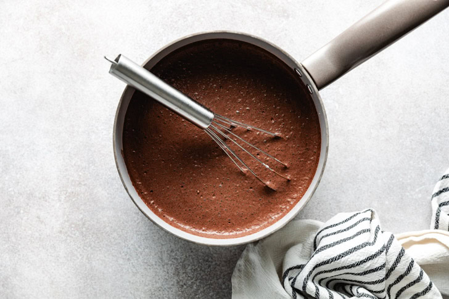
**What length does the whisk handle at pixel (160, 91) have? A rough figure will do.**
10cm

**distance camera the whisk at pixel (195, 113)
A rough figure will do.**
52cm

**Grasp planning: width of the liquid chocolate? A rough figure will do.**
17cm

